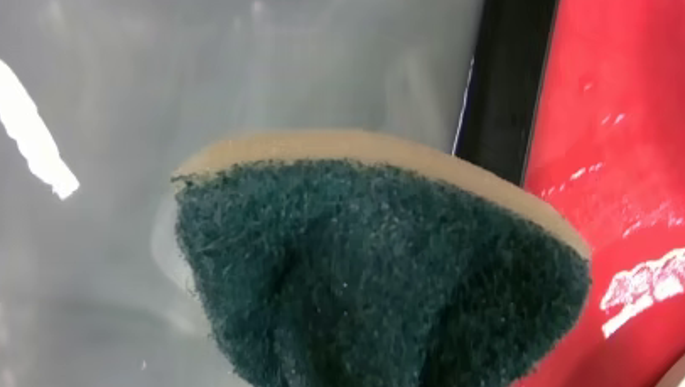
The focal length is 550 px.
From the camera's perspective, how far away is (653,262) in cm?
21.3

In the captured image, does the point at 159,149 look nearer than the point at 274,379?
No

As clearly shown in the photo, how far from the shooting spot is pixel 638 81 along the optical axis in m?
0.21

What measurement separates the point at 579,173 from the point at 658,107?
43 mm

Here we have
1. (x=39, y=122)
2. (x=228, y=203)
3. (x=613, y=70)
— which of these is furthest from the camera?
(x=613, y=70)

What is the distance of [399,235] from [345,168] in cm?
1.1

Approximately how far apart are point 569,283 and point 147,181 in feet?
0.47

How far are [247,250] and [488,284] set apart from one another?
0.105 ft

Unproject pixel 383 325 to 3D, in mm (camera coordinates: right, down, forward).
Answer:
(5, 17, 69)

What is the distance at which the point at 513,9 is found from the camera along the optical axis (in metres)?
0.18

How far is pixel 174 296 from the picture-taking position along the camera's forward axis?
0.18m

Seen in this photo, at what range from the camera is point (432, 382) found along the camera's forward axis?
0.248ft

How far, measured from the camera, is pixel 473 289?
0.07 meters

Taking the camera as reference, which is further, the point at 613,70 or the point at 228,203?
the point at 613,70

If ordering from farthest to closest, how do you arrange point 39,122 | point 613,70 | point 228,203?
point 613,70
point 39,122
point 228,203

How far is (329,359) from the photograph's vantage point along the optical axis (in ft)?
0.23

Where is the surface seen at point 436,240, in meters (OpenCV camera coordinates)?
(0.012, 0.006, 0.069)

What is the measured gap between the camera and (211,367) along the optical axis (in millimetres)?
184

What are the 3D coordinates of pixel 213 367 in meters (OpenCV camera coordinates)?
(-0.044, 0.059, 0.184)

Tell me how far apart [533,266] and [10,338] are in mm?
169

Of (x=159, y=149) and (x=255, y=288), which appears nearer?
(x=255, y=288)

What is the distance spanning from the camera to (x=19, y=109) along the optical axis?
17.3cm
